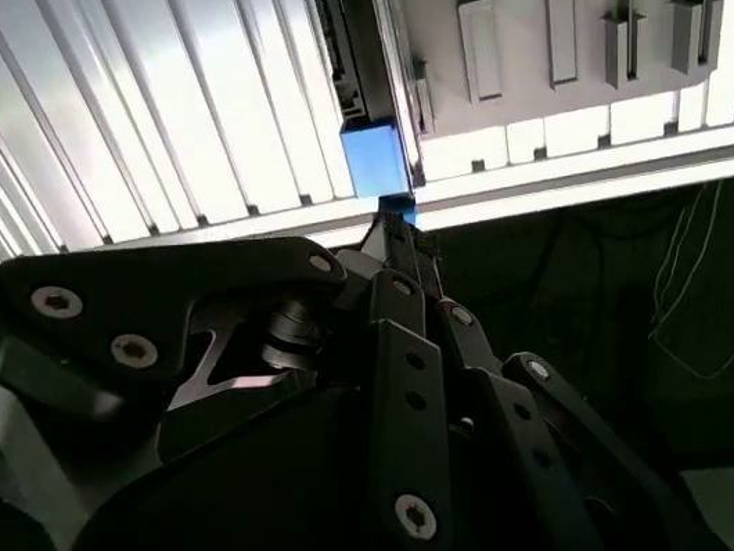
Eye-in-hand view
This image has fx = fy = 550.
Input: Find the distance between point (147, 226) and the camera. In mm, please. No need to be exact. Just the number.
Output: 405
Input: depth of point (571, 273)
In mm, please. No need to be exact. Just the number.
Output: 1362
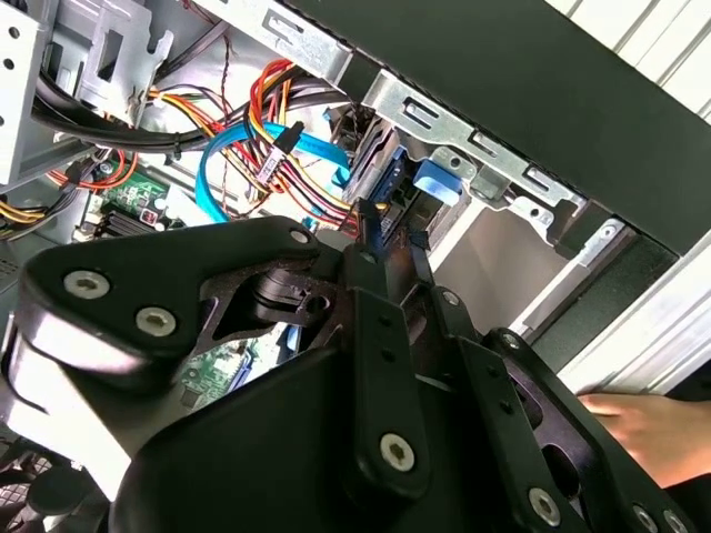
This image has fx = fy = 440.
Input: Find the distance between point (688, 219) and the camera. In mm, please. No need to be exact. Just the number.
Output: 146
Input: depth of point (193, 324)
In mm, please. No need to be exact. Just the number.
Output: 71
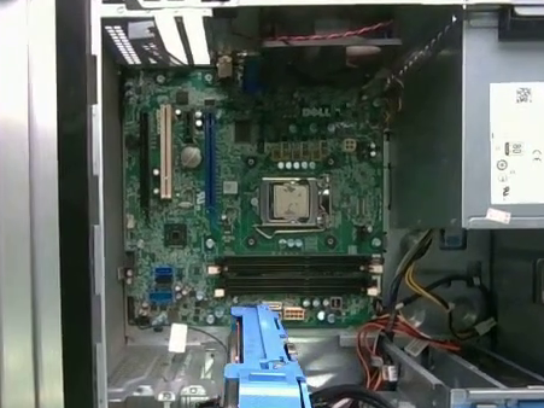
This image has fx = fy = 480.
Input: Find the distance between point (404, 248) and the camera. In mm, please. No need to be exact. Just the number.
Output: 473
Input: depth of point (216, 348)
In mm, please. No need to be exact. Just the number.
Output: 432
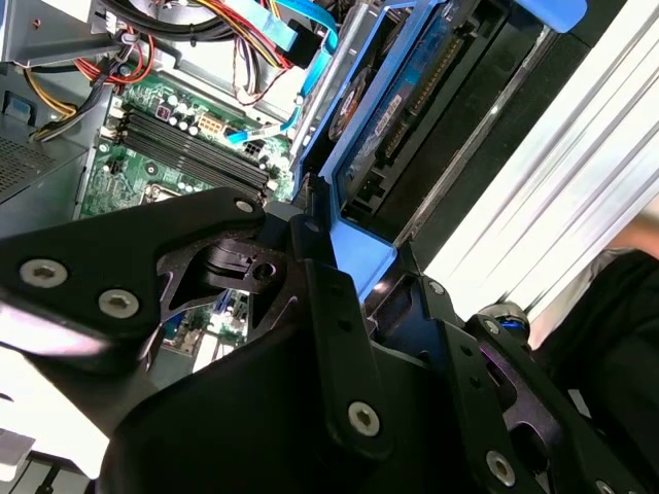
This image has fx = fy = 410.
Input: Find the distance between point (203, 275) and the camera. In mm, please. No need to be exact. Just the number.
Output: 102
Input: depth of point (112, 164)
In mm, please. No need to be exact. Just the number.
Output: 367
